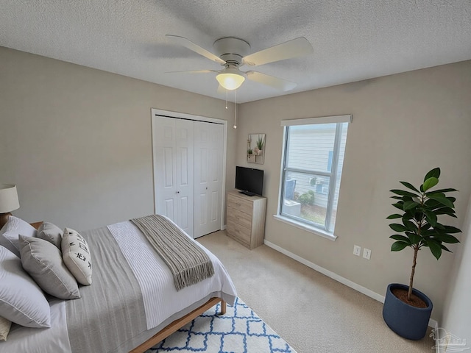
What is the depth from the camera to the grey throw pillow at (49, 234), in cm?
151.7
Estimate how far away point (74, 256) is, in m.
1.347
